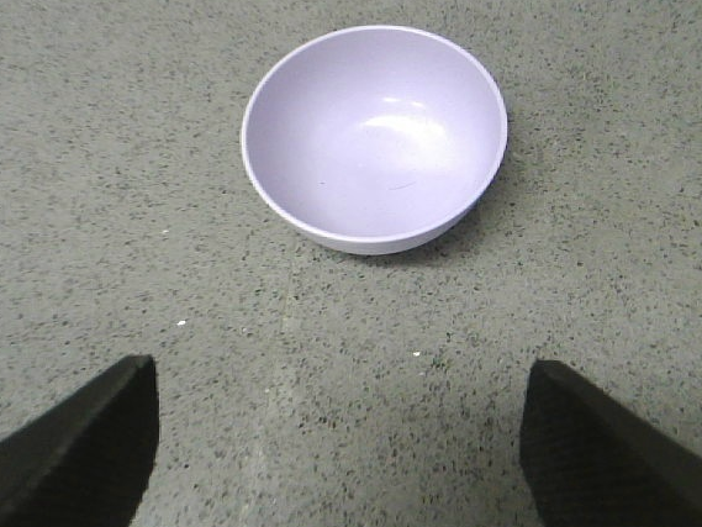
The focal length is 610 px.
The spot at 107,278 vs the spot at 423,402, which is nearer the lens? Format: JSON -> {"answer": "spot at 423,402"}
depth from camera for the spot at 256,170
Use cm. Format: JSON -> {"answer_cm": 30.3}
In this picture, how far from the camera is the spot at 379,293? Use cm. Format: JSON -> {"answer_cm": 32.7}
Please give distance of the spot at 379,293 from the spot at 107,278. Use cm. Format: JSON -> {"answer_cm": 15.5}
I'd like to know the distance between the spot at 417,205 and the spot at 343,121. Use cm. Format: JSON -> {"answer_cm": 6.8}
